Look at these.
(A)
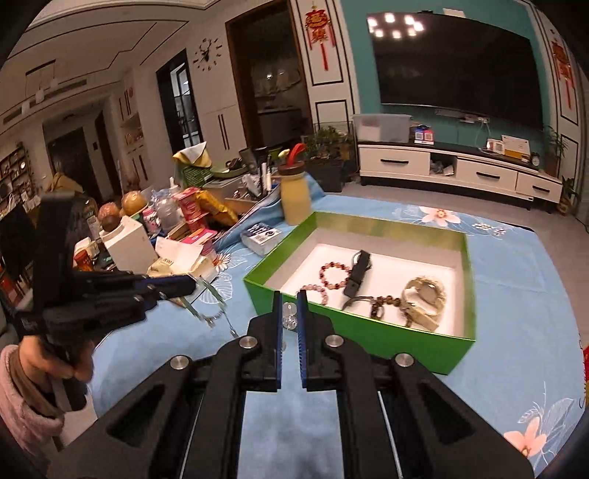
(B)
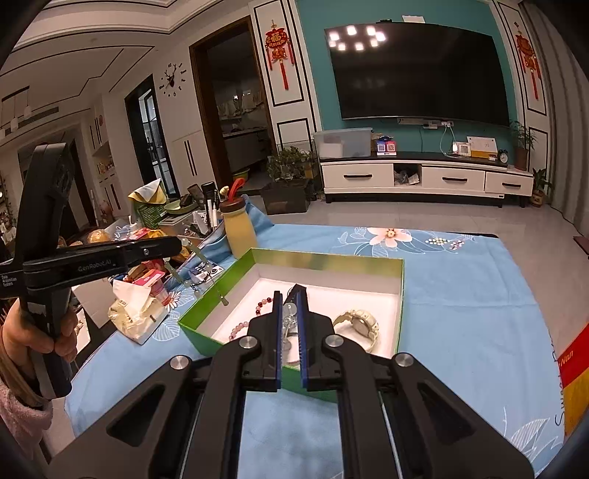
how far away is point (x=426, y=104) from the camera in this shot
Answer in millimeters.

Close to 1433 mm.

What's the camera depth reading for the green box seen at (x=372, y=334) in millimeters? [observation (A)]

Roughly 205 mm from the viewpoint.

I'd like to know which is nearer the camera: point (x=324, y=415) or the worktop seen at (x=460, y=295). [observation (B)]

Point (x=324, y=415) is closer to the camera.

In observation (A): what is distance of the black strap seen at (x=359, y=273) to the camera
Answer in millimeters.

About 311 mm.

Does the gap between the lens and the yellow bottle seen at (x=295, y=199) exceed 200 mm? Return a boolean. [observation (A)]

true

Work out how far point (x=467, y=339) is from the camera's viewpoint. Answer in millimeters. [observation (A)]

About 144 mm from the camera.

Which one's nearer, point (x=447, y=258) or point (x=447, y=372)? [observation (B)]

Should be point (x=447, y=372).

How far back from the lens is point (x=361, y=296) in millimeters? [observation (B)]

359 mm or so.

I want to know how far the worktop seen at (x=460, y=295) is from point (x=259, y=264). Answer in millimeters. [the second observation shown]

The distance is about 381 mm.

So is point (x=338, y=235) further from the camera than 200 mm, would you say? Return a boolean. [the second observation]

true

